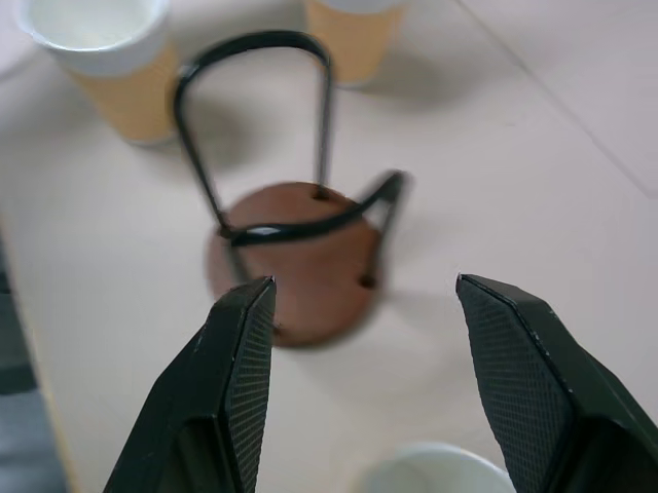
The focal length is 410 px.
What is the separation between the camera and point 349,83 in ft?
1.00

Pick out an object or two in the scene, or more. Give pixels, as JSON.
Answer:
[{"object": "holder", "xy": [299, 257]}]

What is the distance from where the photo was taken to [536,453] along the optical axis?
6.8 centimetres

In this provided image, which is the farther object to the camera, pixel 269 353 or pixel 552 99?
pixel 552 99

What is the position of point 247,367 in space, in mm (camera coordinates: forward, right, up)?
(72, -14, -22)

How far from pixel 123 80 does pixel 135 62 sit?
1.4cm

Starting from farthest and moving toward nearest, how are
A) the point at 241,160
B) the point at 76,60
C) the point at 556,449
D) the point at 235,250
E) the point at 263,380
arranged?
the point at 241,160
the point at 76,60
the point at 235,250
the point at 263,380
the point at 556,449

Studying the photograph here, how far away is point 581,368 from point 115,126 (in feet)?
0.94

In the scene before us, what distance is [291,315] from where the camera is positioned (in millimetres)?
236

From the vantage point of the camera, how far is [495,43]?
34.4cm

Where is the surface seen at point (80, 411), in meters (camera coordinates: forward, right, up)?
(0.218, -0.132, -0.090)

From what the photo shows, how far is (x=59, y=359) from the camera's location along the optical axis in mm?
228

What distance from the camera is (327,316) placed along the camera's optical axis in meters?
0.24

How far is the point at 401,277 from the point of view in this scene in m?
0.25

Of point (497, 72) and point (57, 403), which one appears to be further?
point (497, 72)

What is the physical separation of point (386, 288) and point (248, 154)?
131 millimetres

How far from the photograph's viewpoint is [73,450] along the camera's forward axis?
21.1 centimetres

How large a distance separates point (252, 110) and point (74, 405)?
219mm
